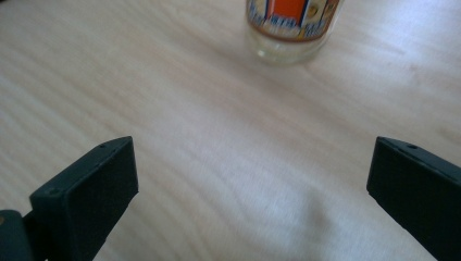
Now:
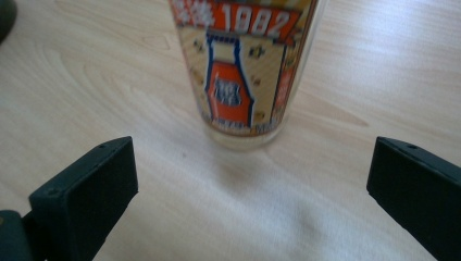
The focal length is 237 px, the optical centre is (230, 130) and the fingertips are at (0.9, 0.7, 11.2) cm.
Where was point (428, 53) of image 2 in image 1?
out of view
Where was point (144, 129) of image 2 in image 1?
[189, 44]
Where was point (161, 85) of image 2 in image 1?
[206, 9]
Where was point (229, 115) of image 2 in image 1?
[285, 9]
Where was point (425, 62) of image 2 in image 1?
out of view
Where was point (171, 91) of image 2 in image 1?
[215, 14]
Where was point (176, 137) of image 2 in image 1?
[220, 51]
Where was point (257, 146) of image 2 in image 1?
[296, 62]
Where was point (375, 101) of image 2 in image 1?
[413, 34]
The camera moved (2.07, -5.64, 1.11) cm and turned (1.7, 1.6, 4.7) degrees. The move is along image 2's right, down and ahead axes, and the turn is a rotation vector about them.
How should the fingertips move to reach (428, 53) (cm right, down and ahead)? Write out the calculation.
Match in image 1: out of view, so can't triangulate
Estimated depth ≈ 19.2 cm
Right of the camera ≈ 16.3 cm
Down from the camera ≈ -6.3 cm
From the fingertips = (right, down, depth) - fingertips = (16.3, -6.3, 19.2) - (0.9, 0.7, 11.2) = (15.4, -7.0, 8.0) cm
Between the fingers? no
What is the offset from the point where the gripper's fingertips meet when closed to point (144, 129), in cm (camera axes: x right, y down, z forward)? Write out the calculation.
Match in image 1: (189, 44)
Lens distortion: small
With the camera's turn undone = (189, 44) rotated by (-1.7, -1.6, -4.7) degrees = (176, 55)
Shift in y = 55 - 129 = -74 px
Pixels from centre = 55 - 130 = -75 px
Depth = (focal length * move down - pixels from centre * move ahead) / shift = (237 * (-5.64) - (-75) * 1.11) / (-74) = (-1336.68 - (-83.25)) / (-74) = -1253.43 / (-74) = 16.9 cm
Right of the camera = (x - centre x) * depth / focal length = (144 - 230) * 16.9 / 237 = -6.1 cm
Down from the camera = (y - centre y) * depth / focal length = (129 - 130) * 16.9 / 237 = -0.1 cm
From the fingertips = (right, down, depth) - fingertips = (-6.1, -0.1, 16.9) - (0.9, 0.7, 11.2) = (-7.0, -0.8, 5.7) cm
Between the fingers? no
